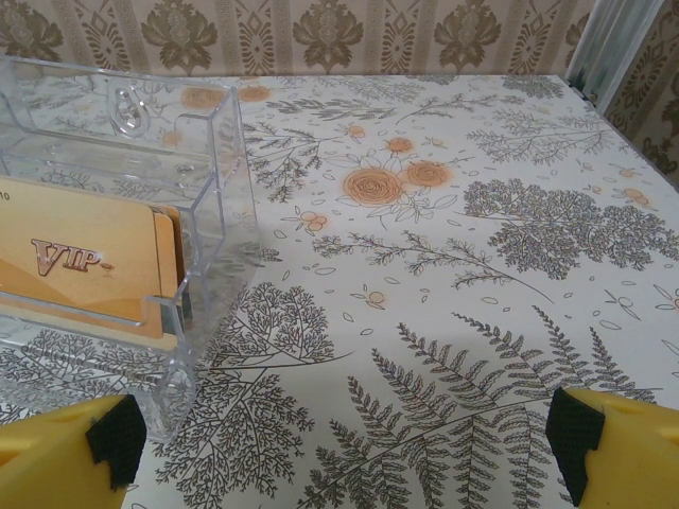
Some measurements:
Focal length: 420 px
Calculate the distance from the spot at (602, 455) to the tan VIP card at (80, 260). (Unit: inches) 6.3
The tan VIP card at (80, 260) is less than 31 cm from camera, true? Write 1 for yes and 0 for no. 1
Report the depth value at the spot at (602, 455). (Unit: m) 0.077
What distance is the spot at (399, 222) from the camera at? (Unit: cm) 25.5
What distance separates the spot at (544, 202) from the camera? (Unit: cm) 27.4
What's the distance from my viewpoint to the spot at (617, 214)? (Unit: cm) 26.8
